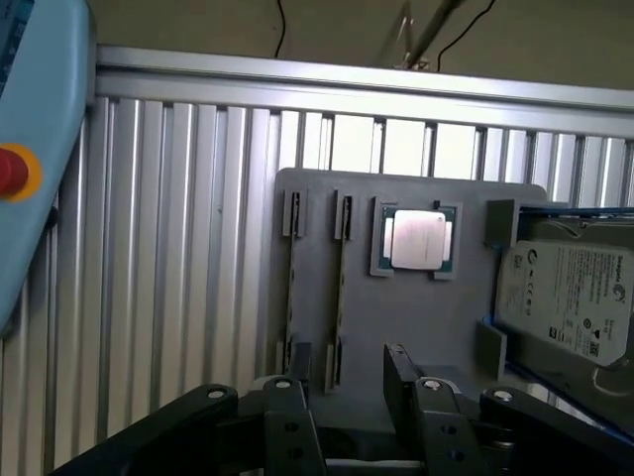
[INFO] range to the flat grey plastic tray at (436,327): 11.8 inches
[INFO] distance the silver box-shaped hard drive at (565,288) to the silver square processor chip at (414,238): 3.9 inches
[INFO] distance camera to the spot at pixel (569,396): 8.4 inches
